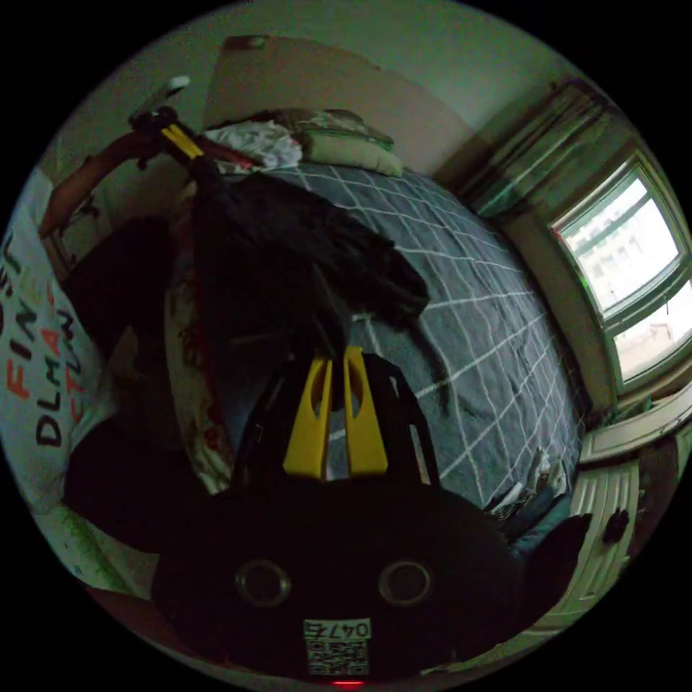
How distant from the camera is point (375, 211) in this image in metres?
0.567

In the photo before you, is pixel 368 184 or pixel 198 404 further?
pixel 368 184

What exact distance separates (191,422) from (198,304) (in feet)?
0.604

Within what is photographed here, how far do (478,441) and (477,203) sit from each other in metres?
1.692

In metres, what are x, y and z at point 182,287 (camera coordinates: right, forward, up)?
(-0.288, 0.274, 0.108)

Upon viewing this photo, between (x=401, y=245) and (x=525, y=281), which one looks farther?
(x=525, y=281)

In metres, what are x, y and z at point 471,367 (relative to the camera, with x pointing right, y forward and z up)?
(0.335, 0.493, -0.046)

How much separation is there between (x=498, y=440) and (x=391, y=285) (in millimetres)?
519

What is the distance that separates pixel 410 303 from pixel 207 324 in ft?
1.237

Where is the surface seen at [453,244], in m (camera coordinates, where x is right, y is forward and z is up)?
(0.436, 0.711, 0.436)

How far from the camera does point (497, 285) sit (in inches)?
30.03

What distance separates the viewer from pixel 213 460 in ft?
0.746

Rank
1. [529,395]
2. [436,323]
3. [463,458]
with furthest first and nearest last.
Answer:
[529,395] → [436,323] → [463,458]

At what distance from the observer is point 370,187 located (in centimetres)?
64.2

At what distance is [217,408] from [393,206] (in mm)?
815

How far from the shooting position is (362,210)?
54.2cm

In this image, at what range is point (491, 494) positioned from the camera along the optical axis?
38.5 centimetres

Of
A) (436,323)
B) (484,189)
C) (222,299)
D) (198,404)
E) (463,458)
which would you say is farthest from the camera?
(484,189)

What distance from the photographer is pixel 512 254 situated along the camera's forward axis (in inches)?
46.24

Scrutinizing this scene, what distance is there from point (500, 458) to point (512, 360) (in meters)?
0.374

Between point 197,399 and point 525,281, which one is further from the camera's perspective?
point 525,281

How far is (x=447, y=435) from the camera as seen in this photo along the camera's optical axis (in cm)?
39.0

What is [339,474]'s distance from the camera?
28.4 cm
